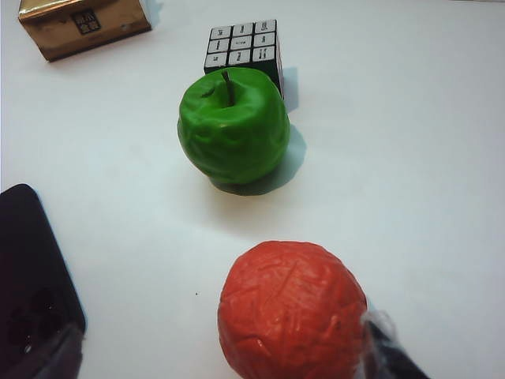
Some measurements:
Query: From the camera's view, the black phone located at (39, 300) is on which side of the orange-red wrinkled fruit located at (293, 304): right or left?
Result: left
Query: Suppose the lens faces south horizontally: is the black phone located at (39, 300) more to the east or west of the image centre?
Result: east
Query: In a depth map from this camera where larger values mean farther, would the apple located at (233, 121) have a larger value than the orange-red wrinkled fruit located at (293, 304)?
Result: yes
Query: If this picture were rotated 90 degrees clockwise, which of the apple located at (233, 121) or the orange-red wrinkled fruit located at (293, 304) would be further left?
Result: the orange-red wrinkled fruit
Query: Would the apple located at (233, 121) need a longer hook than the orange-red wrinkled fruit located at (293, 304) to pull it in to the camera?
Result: yes
